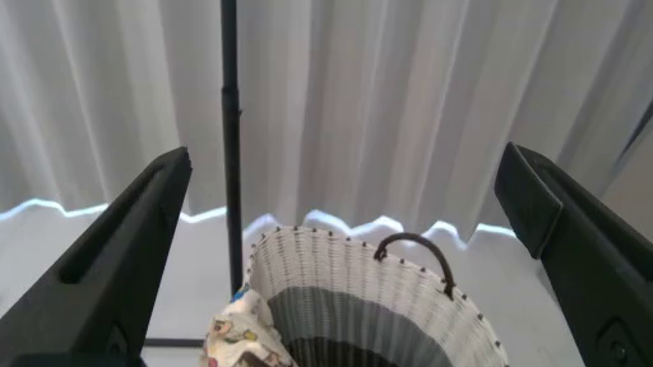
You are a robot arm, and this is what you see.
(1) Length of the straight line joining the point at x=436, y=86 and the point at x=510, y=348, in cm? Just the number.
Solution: 75.3
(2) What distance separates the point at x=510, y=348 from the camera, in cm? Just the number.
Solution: 117.5
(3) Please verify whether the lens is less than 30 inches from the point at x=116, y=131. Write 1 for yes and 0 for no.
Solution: 0
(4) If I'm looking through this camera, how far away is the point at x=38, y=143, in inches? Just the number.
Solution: 49.1
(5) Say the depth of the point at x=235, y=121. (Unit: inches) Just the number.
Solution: 24.1
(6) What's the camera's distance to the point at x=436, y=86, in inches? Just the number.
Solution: 45.8
